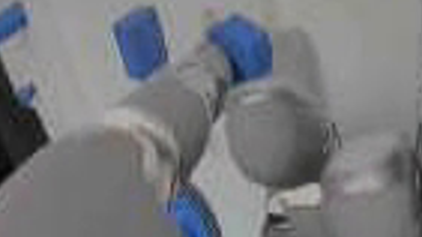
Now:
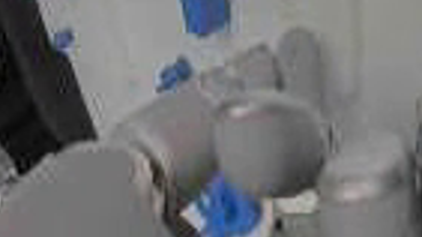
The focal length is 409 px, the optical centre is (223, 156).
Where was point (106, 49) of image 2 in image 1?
[65, 101]
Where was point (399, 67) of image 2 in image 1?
[319, 85]
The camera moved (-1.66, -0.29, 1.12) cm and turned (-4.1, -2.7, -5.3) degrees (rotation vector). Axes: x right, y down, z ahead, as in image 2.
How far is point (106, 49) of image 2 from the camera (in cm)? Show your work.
Same point in image 1: (65, 101)
Lens distortion: too large to triangulate
Depth by eye ≈ 30.3 cm
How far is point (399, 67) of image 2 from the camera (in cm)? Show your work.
Same point in image 1: (319, 85)
Lens distortion: too large to triangulate
Depth by eye ≈ 13.3 cm
